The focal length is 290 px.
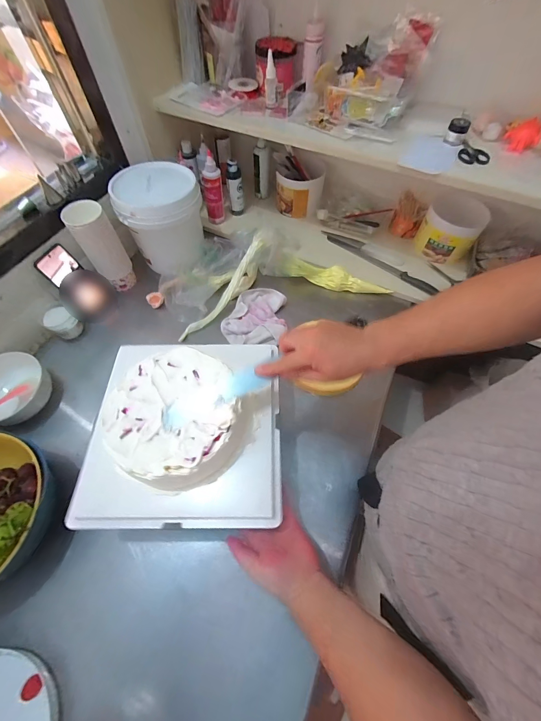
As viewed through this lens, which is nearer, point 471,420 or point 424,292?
point 471,420

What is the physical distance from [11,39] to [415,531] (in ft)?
4.18

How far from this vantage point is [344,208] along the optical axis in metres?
0.88

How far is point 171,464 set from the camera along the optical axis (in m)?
0.35

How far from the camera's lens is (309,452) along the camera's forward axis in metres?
0.56

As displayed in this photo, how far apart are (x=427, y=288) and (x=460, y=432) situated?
0.61m

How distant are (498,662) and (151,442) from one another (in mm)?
354

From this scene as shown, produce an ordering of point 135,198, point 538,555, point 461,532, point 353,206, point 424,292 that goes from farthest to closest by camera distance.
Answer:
point 353,206, point 424,292, point 135,198, point 461,532, point 538,555

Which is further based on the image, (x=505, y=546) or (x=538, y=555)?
(x=505, y=546)

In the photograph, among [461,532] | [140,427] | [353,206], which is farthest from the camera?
[353,206]

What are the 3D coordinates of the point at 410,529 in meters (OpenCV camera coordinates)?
(0.127, 0.153, 0.259)

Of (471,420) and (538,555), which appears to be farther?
(471,420)

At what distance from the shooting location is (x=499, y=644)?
163 mm

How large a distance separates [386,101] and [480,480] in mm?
760

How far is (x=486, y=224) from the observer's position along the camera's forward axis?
0.76 m

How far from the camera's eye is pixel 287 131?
63.5cm

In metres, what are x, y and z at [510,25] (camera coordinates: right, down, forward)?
(0.461, -0.644, 0.551)

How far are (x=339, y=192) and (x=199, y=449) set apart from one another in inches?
35.29

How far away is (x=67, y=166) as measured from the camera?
24.95 inches

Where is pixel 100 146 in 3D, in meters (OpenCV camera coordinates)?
(-0.400, -0.506, 0.677)

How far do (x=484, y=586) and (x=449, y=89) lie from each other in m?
0.93

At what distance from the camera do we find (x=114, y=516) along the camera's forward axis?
383 millimetres

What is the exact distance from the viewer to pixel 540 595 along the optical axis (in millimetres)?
157
